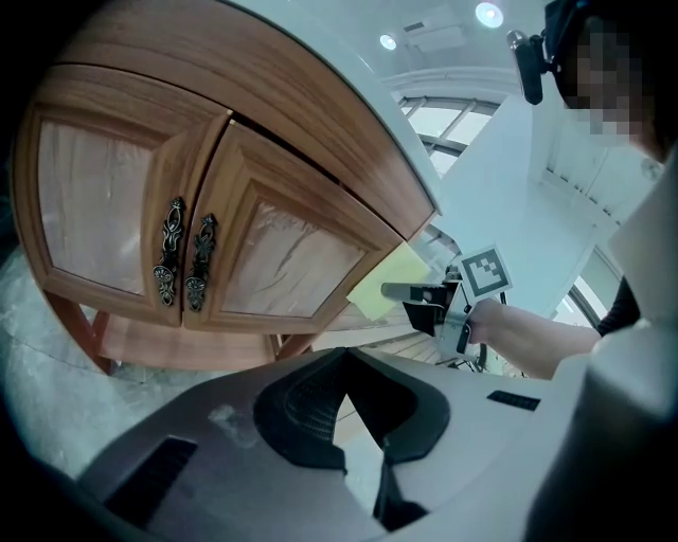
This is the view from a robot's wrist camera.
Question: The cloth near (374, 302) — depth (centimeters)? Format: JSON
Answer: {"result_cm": 28.6}

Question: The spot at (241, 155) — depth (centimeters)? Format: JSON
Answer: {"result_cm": 9.7}

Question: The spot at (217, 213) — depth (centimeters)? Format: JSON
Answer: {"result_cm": 11.7}

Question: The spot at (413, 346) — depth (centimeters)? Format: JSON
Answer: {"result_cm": 127.2}

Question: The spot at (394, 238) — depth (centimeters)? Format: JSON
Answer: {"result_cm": 24.3}

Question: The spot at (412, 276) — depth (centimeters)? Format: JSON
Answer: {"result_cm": 26.5}

